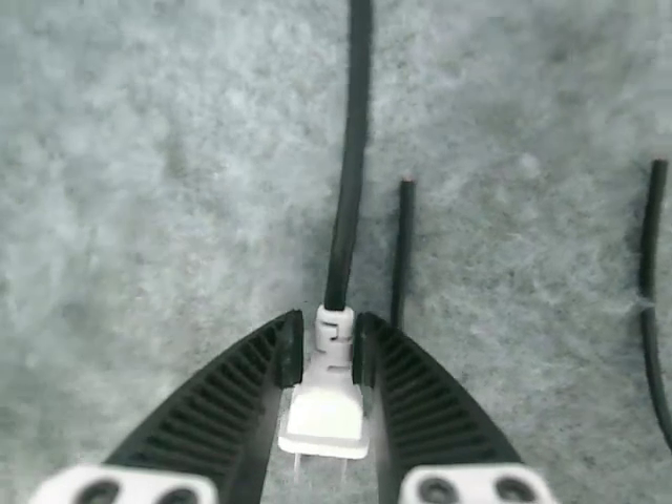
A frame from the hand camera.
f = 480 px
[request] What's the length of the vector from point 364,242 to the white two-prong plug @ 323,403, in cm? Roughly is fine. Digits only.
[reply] 4
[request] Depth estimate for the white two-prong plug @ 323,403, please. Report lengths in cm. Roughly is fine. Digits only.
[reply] 12
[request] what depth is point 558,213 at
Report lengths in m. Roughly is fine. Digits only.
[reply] 0.13
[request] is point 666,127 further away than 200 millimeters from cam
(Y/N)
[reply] N
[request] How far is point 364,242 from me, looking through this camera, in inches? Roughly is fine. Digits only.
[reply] 5
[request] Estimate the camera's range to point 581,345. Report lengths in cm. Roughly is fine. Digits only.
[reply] 14
